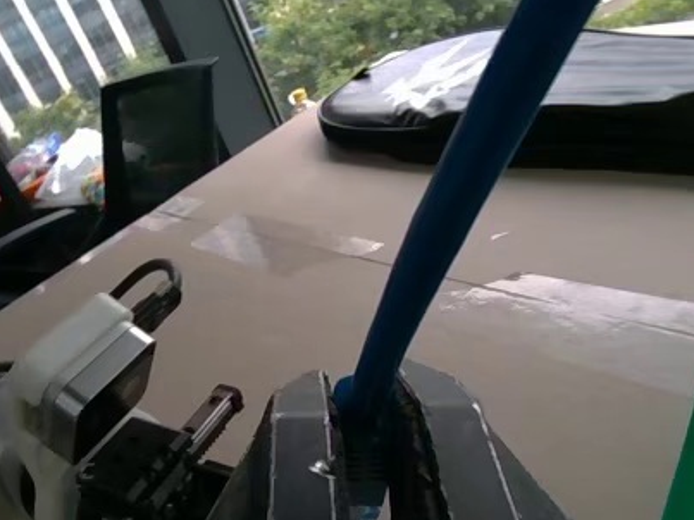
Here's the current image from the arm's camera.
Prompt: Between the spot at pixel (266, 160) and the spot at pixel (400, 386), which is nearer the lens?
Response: spot at pixel (400, 386)

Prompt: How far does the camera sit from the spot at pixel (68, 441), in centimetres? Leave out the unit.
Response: 22.6

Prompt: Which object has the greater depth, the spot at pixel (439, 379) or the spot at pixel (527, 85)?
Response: spot at pixel (439, 379)

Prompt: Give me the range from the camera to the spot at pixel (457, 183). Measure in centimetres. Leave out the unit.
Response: 7.0

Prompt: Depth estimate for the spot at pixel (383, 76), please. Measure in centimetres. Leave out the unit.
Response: 75.8

